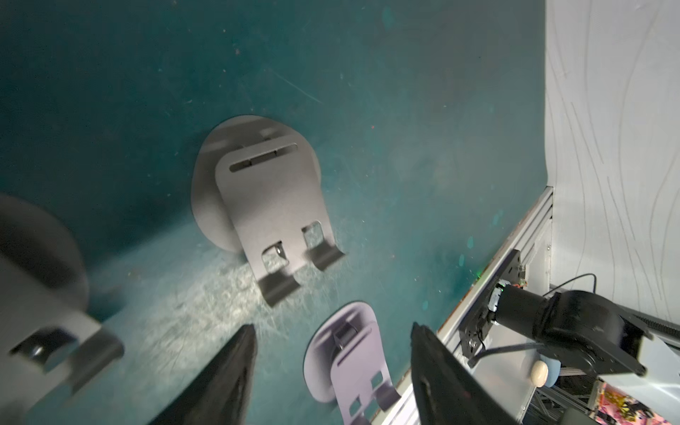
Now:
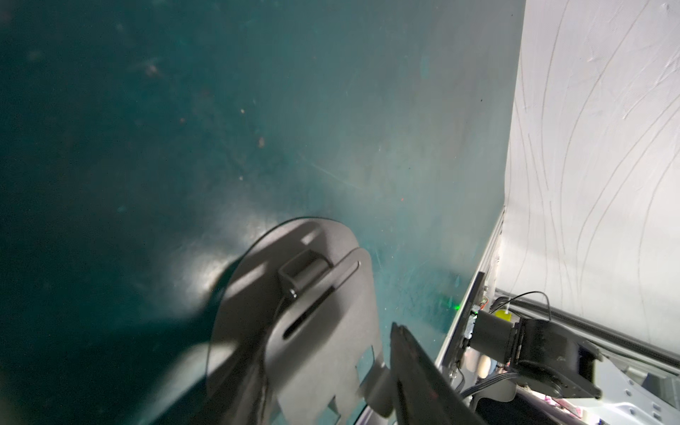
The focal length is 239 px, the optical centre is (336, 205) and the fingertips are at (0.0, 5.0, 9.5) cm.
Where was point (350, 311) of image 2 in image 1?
[297, 189]
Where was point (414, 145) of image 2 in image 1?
[384, 84]
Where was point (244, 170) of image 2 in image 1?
[226, 66]
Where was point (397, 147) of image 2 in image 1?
[364, 81]
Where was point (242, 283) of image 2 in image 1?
[213, 146]
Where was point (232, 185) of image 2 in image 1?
[218, 74]
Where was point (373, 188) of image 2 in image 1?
[337, 109]
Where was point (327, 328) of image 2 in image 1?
[273, 189]
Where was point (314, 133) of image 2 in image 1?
[277, 53]
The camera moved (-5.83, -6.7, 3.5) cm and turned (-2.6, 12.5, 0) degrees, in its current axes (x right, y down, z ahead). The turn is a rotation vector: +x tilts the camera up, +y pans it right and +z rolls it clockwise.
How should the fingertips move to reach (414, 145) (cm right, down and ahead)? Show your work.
In image 1: (384, 84)
Lens distortion: small
Corrected for the turn = (384, 84) rotated by (2.6, -12.5, 0) degrees = (332, 73)
Parallax in x = 332 − 414 = -82 px
Pixels from centre = 332 − 336 = -4 px
Depth = (focal length × move right − pixels from centre × move ahead) ÷ parallax = (239 × (-5.83) − (-4) × 3.5) ÷ (-82) = (-1393.37 − (-14)) ÷ (-82) = -1379.37 ÷ (-82) = 16.8 cm
Right of the camera ≈ 5.5 cm
Down from the camera ≈ -3.9 cm
Offset = (right, down, depth) − fingertips = (5.5, -3.9, 16.8) − (0.0, 5.0, 9.5) = (5.5, -8.9, 7.3) cm
Between the fingers? no
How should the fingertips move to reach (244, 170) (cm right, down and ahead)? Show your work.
In image 1: (226, 66)
Lens distortion: small, but non-square pixels can throw off triangulation
Depth by eye ≈ 7.8 cm
Right of the camera = (x − centre x) × depth ÷ focal length = (244 − 336) × 7.8 ÷ 239 = -3.0 cm
Down from the camera = (y − centre y) × depth ÷ focal length = (170 − 205) × 7.8 ÷ 239 = -1.1 cm
Offset = (right, down, depth) − fingertips = (-3.0, -1.1, 7.8) − (0.0, 5.0, 9.5) = (-3.0, -6.1, -1.7) cm
Between the fingers? no
